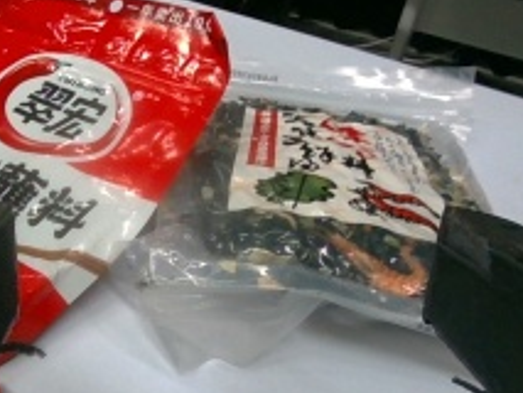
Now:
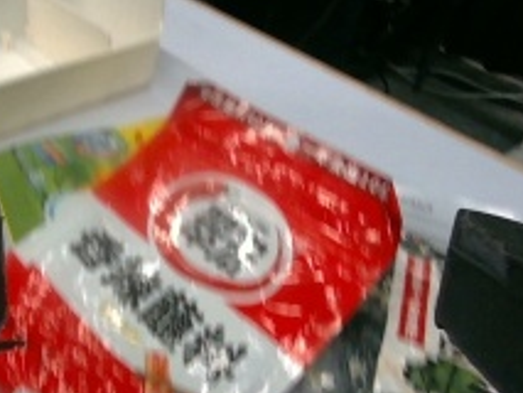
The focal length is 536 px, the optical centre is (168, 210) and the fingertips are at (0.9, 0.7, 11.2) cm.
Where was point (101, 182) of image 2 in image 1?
out of view
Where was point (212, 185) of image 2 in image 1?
[41, 64]
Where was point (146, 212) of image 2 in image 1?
out of view
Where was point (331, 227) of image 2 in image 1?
[167, 77]
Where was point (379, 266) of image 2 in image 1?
[217, 102]
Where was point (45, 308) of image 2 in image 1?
out of view
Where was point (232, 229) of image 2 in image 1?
[68, 99]
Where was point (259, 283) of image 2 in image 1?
[101, 141]
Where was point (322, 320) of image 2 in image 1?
[168, 158]
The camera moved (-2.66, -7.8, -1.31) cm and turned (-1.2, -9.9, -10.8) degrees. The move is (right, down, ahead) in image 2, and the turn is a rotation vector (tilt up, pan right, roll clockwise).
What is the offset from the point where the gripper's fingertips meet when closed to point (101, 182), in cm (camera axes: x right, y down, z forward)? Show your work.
Match in image 1: out of view, so can't triangulate
Depth by eye ≈ 32.3 cm
Right of the camera = (x - centre x) × depth / focal length = (101 - 168) × 32.3 / 536 = -4.0 cm
Down from the camera = (y - centre y) × depth / focal length = (182 - 210) × 32.3 / 536 = -1.7 cm
Offset = (right, down, depth) - fingertips = (-4.0, -1.7, 32.3) - (0.9, 0.7, 11.2) = (-4.9, -2.4, 21.1) cm
Between the fingers? no
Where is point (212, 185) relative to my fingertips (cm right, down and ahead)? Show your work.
Match in image 1: (41, 64)
Lens distortion: small
Without the rotation = (41, 64) rotated by (1.2, 9.9, 10.8) degrees = (165, 43)
Shift in y = 43 - 185 = -142 px
Pixels from centre = 43 - 210 = -167 px
Depth = (focal length × move down - pixels from centre × move ahead) / shift = (536 × (-7.8) - (-167) × (-1.31)) / (-142) = (-4180.8 - 218.77) / (-142) = -4399.57 / (-142) = 31.0 cm
Right of the camera = (x - centre x) × depth / focal length = (212 - 168) × 31.0 / 536 = 2.5 cm
Down from the camera = (y - centre y) × depth / focal length = (185 - 210) × 31.0 / 536 = -1.4 cm
Offset = (right, down, depth) - fingertips = (2.5, -1.4, 31.0) - (0.9, 0.7, 11.2) = (1.6, -2.1, 19.8) cm
Between the fingers? no
